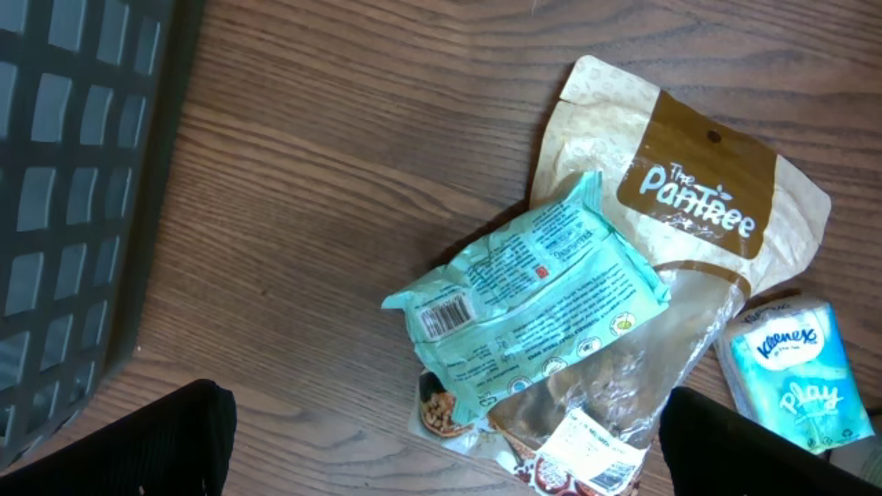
Would the small Kleenex pack at pixel (779,345) appear on the right or left if this photo were shown mirrored? Answer in JSON. Answer: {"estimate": "left"}
If columns are counted from the image's right edge, is the small Kleenex pack at pixel (779,345)'s column number minus the teal packet at pixel (549,287)'s negative or positive? Answer in JSON. Answer: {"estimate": "negative"}
